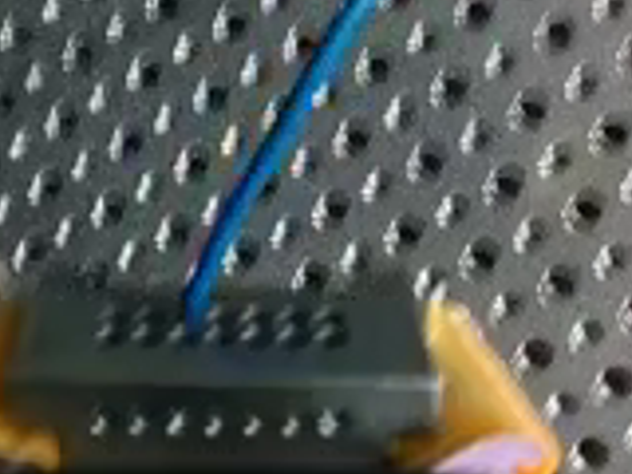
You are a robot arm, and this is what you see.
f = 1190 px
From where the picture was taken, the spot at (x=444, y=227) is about 0.313 meters away.
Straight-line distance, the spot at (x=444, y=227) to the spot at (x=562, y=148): 0.036 meters.
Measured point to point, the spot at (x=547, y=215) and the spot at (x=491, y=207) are 0.014 meters apart.
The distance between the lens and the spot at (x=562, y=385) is 0.314 meters.
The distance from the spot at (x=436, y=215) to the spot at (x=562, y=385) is 0.054 meters.
